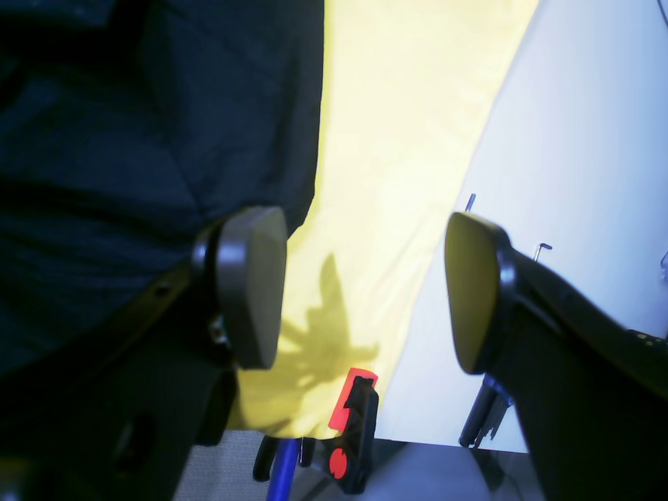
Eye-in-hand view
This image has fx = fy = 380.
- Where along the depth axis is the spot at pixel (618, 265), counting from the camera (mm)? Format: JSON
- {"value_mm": 491}
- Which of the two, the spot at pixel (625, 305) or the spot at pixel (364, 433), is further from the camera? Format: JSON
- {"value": "spot at pixel (625, 305)"}
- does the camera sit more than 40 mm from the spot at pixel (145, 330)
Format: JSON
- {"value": true}
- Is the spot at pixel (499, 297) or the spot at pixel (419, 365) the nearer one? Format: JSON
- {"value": "spot at pixel (499, 297)"}
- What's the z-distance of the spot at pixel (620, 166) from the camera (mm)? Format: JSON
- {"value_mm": 460}
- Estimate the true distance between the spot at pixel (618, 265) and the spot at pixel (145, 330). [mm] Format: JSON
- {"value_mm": 595}
